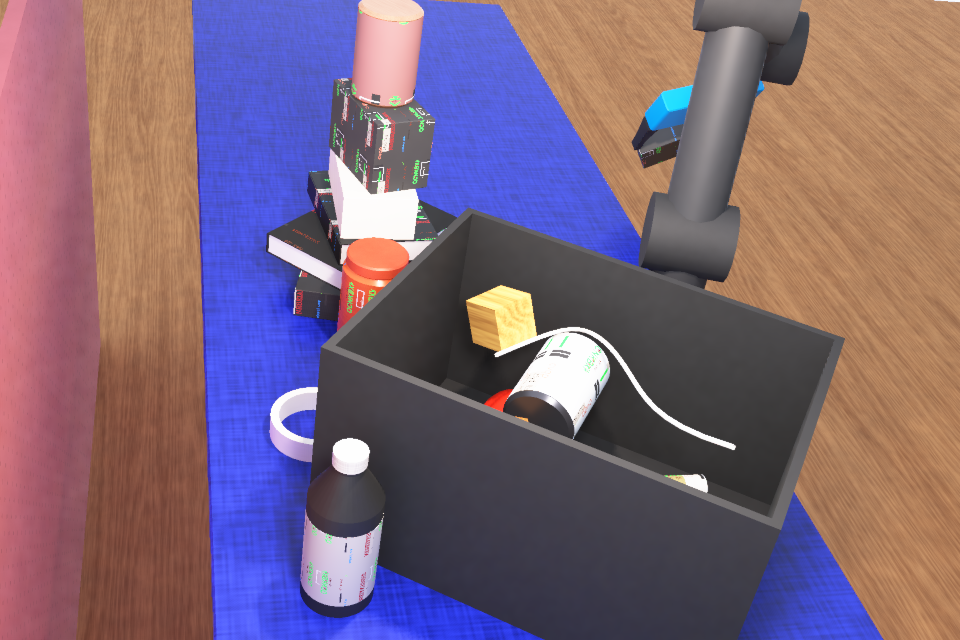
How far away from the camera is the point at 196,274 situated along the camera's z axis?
2972 mm

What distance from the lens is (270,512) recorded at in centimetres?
112.2

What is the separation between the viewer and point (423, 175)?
137.4 centimetres

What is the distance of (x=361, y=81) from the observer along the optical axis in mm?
1326

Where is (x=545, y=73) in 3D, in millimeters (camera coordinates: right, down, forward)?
(248, -932, 4400)

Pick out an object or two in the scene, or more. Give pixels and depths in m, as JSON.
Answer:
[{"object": "can", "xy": [561, 384], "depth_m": 1.109}, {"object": "box", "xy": [381, 141], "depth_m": 1.317}]

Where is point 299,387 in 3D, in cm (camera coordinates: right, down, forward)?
(-19.9, 7.4, 128.4)

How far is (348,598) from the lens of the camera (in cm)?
101.6

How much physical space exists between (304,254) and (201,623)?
96.2 centimetres

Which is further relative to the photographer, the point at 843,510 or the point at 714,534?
the point at 843,510

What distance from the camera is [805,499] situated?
8.480 ft

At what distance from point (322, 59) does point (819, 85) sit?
317.4 cm

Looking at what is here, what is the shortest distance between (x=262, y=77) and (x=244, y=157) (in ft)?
0.953

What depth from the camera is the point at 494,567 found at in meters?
1.023

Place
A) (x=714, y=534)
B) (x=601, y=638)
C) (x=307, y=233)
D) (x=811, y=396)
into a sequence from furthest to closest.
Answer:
(x=307, y=233) > (x=811, y=396) > (x=601, y=638) > (x=714, y=534)

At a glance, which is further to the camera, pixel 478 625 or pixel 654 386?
pixel 654 386

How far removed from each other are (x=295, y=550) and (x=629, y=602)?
318 mm

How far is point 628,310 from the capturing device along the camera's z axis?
3.893 feet
